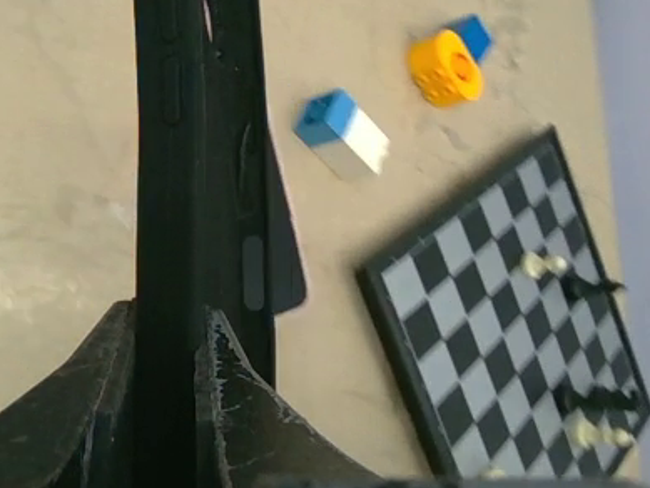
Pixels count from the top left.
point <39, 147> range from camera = 0.368 m
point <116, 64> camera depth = 0.407 m
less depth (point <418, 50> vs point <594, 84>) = point <418, 50>
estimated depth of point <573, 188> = 0.737 m
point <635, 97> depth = 0.861 m
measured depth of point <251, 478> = 0.069 m
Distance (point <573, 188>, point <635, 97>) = 0.198 m
